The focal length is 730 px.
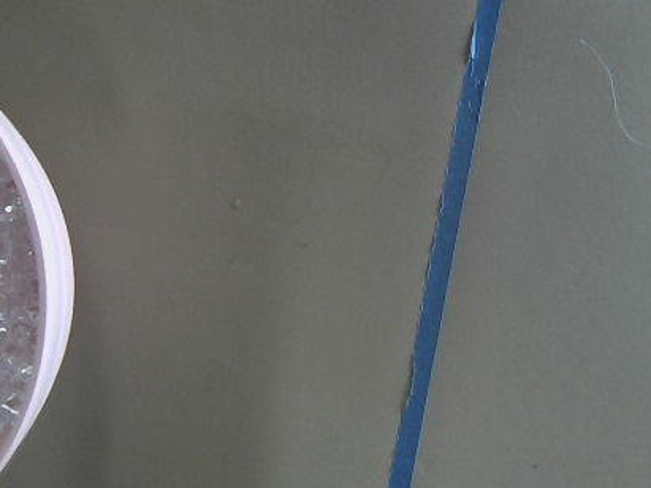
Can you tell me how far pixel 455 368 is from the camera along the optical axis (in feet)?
1.070

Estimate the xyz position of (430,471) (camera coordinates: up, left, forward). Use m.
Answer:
(-0.104, -0.048, 0.329)

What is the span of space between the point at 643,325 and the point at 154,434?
22.6cm

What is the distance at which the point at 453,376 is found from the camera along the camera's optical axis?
326 millimetres

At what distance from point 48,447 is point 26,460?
0.46 inches

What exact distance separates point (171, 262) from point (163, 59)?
0.089 metres

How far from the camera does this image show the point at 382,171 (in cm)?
32.4

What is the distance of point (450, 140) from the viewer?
0.321 metres

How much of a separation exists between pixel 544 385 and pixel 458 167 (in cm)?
10.6

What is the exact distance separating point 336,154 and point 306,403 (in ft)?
0.369

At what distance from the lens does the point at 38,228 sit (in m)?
0.241

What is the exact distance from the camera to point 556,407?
32.5cm

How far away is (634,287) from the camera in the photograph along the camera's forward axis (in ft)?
1.050

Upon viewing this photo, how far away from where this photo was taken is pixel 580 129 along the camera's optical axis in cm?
31.8

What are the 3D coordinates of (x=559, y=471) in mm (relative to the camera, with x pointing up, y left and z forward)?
(-104, -107, 326)

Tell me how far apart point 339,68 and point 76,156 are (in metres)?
0.122

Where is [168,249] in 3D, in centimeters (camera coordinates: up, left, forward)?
(-0.3, 6.9, 33.0)

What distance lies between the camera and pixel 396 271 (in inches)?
12.81
